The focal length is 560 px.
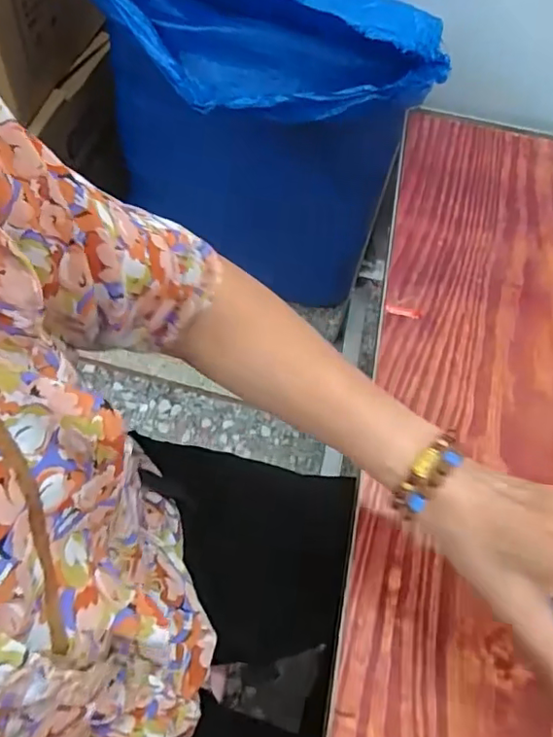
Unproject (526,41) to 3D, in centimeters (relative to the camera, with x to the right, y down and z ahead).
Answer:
(37.4, -49.0, 75.5)

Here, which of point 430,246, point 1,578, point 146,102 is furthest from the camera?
point 146,102

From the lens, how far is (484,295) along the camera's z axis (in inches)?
22.51

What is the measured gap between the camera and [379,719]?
0.415 metres

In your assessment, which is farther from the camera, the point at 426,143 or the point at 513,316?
the point at 426,143

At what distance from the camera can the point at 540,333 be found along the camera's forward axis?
55.3cm

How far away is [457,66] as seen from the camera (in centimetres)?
88.2

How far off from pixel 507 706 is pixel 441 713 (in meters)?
0.046

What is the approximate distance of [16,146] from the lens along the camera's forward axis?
0.760 ft

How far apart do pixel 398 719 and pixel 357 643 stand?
0.157 ft

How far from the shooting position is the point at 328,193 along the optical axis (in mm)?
1018

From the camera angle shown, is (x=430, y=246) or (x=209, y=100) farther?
(x=209, y=100)

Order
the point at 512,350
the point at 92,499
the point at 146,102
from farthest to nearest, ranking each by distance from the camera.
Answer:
the point at 146,102
the point at 512,350
the point at 92,499

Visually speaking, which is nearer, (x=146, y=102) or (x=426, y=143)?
(x=426, y=143)

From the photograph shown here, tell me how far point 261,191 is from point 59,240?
2.756ft

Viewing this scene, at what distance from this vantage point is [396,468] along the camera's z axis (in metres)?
0.351

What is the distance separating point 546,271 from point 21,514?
1.791 feet

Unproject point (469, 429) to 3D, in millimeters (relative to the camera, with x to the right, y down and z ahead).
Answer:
(168, 46, 503)

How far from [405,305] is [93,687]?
0.398 m

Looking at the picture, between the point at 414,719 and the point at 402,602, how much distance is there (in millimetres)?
66

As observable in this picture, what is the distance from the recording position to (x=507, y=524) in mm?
323

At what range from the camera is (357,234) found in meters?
1.064

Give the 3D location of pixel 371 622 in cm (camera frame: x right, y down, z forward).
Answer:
(6.9, 17.3, 44.1)
